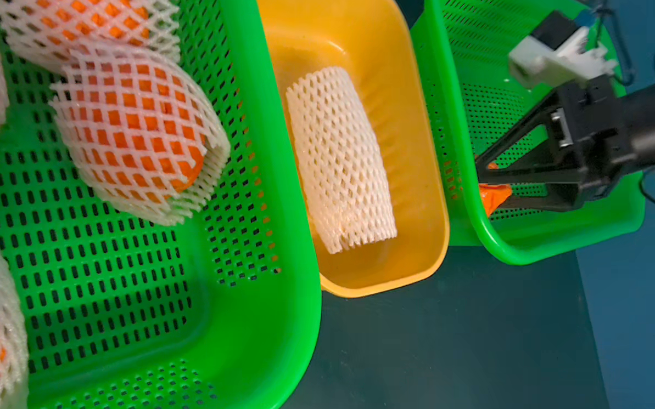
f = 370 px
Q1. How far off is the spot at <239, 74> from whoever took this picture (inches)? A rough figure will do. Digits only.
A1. 8

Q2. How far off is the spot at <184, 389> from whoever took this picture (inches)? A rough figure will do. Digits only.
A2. 7

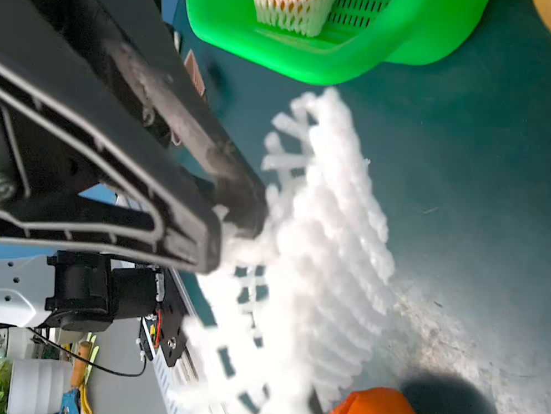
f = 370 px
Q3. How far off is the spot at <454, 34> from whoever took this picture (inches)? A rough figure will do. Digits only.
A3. 8

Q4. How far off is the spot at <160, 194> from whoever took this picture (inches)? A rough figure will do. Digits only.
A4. 3

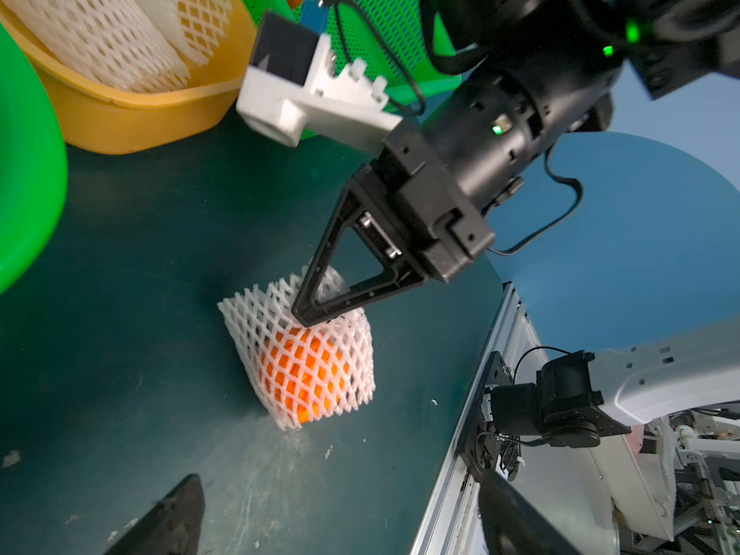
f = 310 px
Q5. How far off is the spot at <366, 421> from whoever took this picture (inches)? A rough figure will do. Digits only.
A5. 11

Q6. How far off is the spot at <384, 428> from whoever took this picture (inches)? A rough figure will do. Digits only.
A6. 12

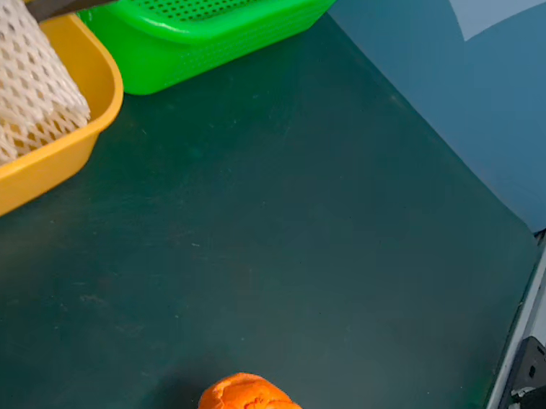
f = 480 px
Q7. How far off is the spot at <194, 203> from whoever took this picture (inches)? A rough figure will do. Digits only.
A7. 15

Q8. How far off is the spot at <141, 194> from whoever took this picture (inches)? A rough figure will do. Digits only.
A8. 14

